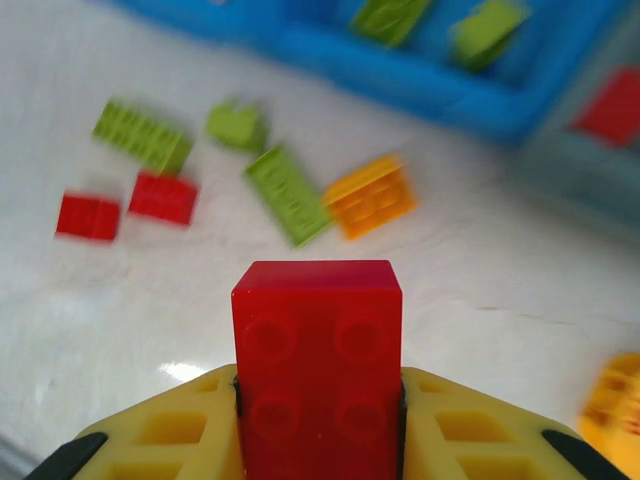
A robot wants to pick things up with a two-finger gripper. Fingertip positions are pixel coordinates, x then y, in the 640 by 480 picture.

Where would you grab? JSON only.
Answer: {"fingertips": [[349, 163], [390, 243]]}

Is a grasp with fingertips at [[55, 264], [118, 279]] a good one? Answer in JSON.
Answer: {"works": false, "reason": "misses"}

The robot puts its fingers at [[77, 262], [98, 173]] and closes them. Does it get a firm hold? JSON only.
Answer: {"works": true}

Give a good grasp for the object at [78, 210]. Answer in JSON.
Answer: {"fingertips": [[51, 223], [146, 212]]}

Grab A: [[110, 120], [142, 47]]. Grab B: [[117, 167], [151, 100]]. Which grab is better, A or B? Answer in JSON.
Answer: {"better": "B", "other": "finger_hits_object"}

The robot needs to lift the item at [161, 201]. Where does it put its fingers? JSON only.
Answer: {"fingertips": [[141, 227], [162, 110]]}

